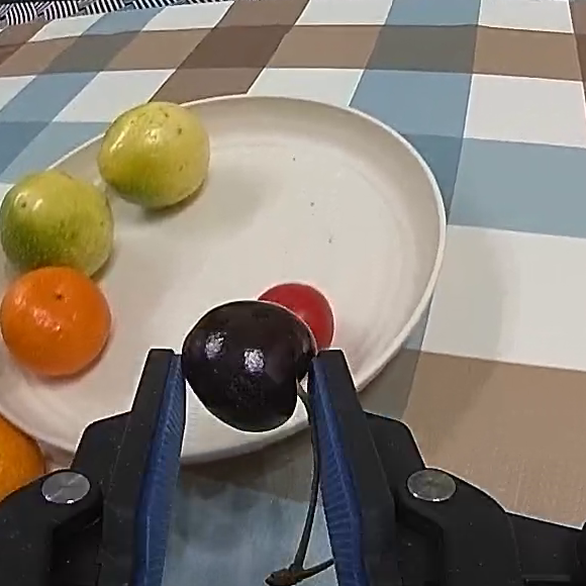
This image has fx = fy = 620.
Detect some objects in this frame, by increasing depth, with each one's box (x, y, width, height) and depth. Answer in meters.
1. red cherry tomato: [260, 283, 74, 67]; 0.198 m
2. yellow-green fruit: [98, 102, 112, 107]; 0.262 m

